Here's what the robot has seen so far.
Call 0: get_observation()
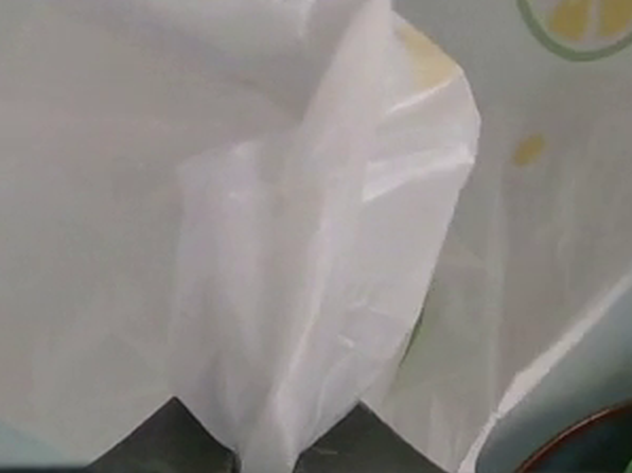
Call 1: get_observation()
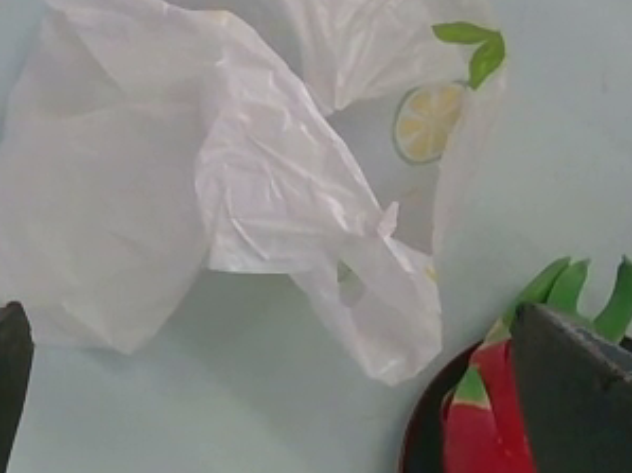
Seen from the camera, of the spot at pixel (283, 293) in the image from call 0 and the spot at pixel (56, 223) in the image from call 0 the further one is the spot at pixel (56, 223) in the image from call 0.
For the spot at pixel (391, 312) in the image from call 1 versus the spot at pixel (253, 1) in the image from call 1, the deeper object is the spot at pixel (253, 1) in the image from call 1.
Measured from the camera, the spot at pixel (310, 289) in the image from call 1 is 32.8 cm away.
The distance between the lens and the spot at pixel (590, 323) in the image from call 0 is 34.5 cm.
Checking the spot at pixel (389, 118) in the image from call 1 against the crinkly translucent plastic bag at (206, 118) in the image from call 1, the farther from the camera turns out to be the spot at pixel (389, 118) in the image from call 1.
